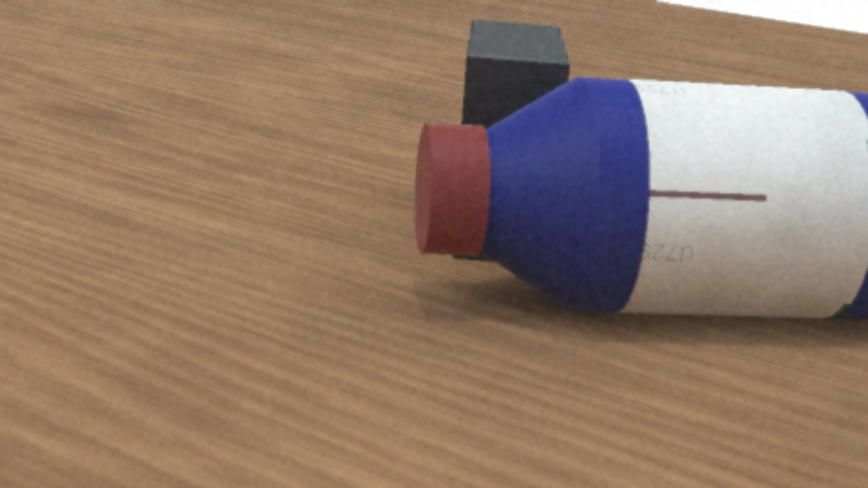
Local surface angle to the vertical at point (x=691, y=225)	1 degree
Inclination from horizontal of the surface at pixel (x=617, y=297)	45 degrees
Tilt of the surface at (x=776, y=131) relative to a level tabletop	41 degrees
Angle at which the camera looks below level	15 degrees
